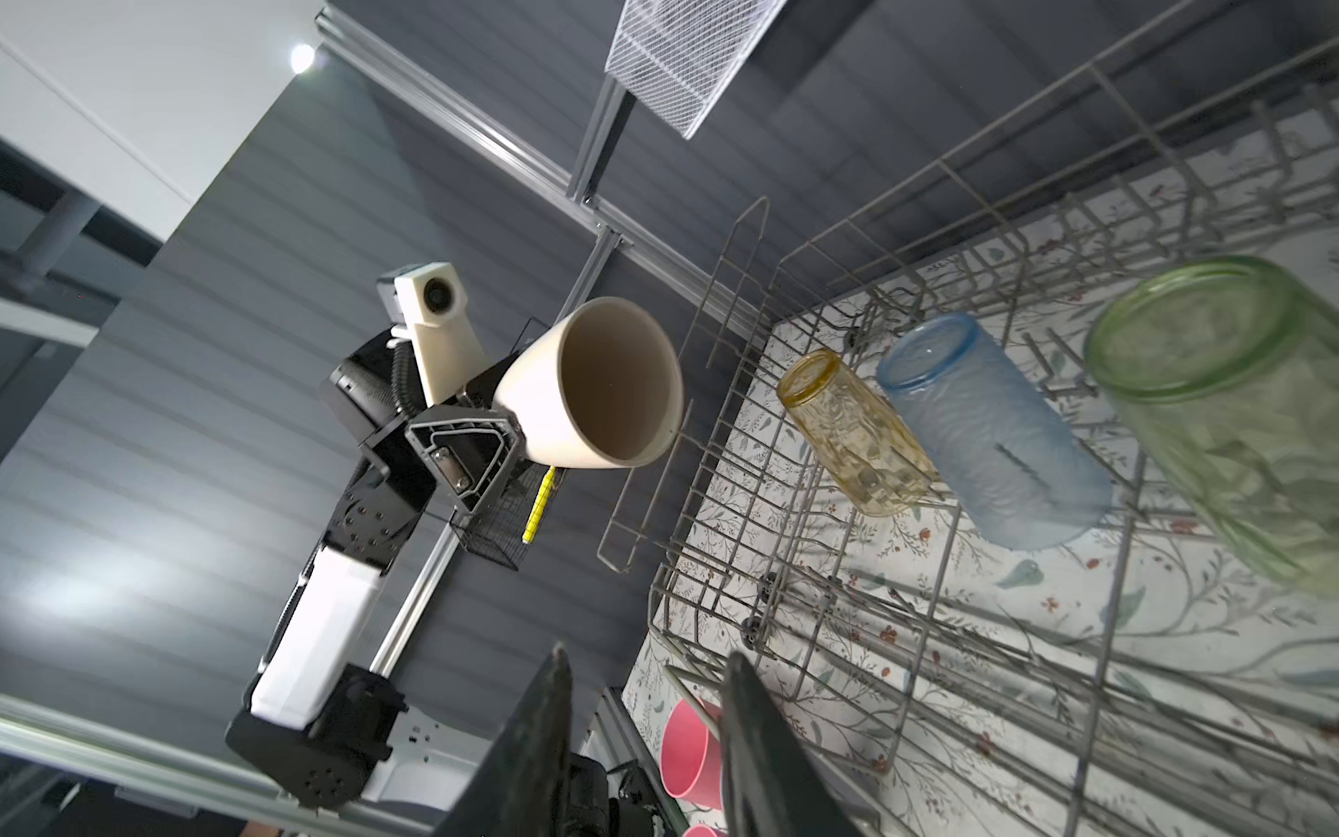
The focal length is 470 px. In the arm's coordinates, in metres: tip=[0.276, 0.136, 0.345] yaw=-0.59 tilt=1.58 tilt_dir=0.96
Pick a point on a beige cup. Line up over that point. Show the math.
Beige cup: pixel (593, 388)
Going straight down, the gripper lands: below the picture
Gap right in the picture: about -0.034 m
Gap up in the picture: about 0.185 m
Picture right, in the arm's axes = (cos(yaw), sin(yaw)) = (cos(-0.59), sin(-0.59)) = (0.831, -0.556)
Picture up, in the arm's axes = (-sin(yaw), cos(yaw)) = (0.556, 0.831)
Move = gap right * picture right + gap up * picture up = -0.034 * (0.831, -0.556) + 0.185 * (0.556, 0.831) = (0.075, 0.173) m
Goal = tip + move = (0.276, 0.136) + (0.075, 0.173) = (0.351, 0.309) m
Distance to move = sqrt(0.075^2 + 0.173^2) = 0.189 m
Lined up before moving (within 0.02 m)? 0.189 >= 0.02, so no
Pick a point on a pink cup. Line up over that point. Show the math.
Pink cup: pixel (699, 789)
Going straight down, the gripper lands: below the picture
Gap right in the picture: about -0.284 m
Gap up in the picture: about 0.177 m
Picture right, in the arm's axes = (cos(yaw), sin(yaw)) = (cos(-0.59), sin(-0.59)) = (0.831, -0.556)
Picture up, in the arm's axes = (-sin(yaw), cos(yaw)) = (0.556, 0.831)
Move = gap right * picture right + gap up * picture up = -0.284 * (0.831, -0.556) + 0.177 * (0.556, 0.831) = (-0.138, 0.305) m
Goal = tip + move = (0.276, 0.136) + (-0.138, 0.305) = (0.138, 0.441) m
Distance to move = sqrt((-0.138)^2 + 0.305^2) = 0.335 m
Lined up before moving (within 0.02 m)? 0.335 >= 0.02, so no
